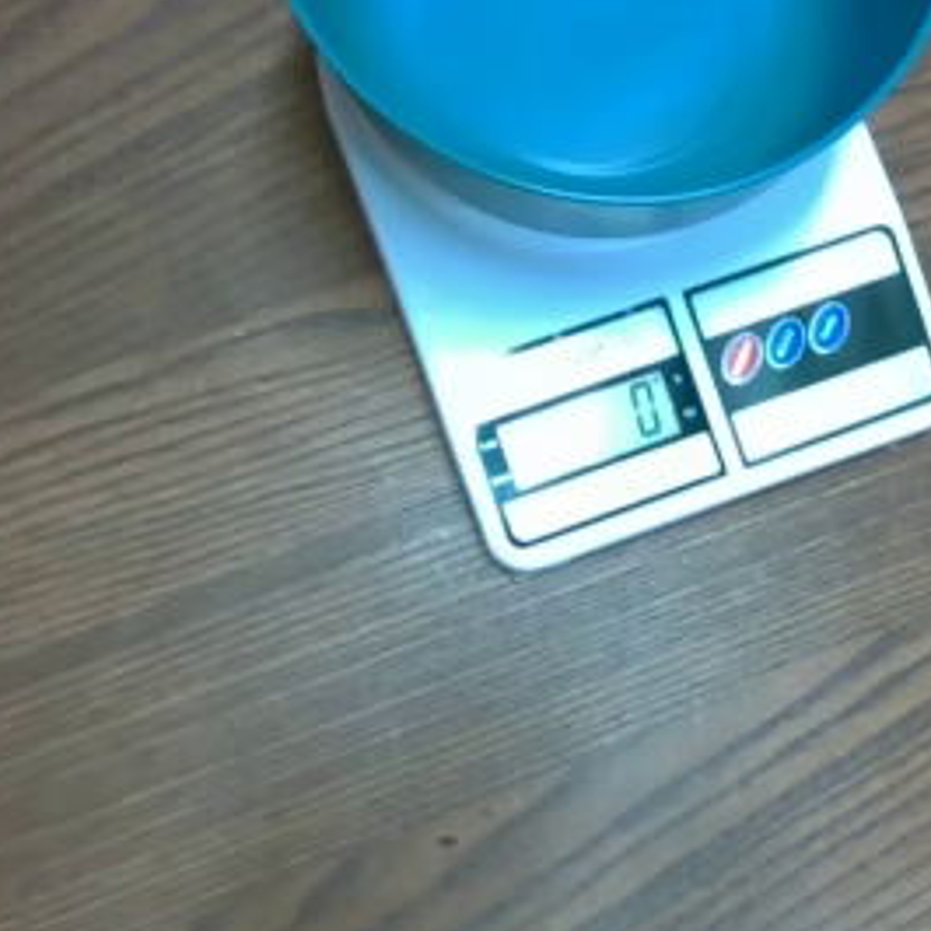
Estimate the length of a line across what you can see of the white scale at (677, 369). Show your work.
Actual size: about 15.1 cm
Opposite edges: (410, 331), (878, 163)
Size in the image = sqrt((878 - 410)^2 + (331 - 163)^2) = 497 px
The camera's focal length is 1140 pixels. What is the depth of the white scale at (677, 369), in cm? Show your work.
Distance from the camera = focal length * actual size / size in the image = 1140 * 15.1 / 497 = 34.6 cm
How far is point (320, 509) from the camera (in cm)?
34.4
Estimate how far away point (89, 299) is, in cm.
34.5
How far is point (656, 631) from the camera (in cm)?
34.9
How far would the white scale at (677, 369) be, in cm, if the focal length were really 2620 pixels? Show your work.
Distance from the camera = focal length * actual size / size in the image = 2620 * 15.1 / 497 = 79.6 cm
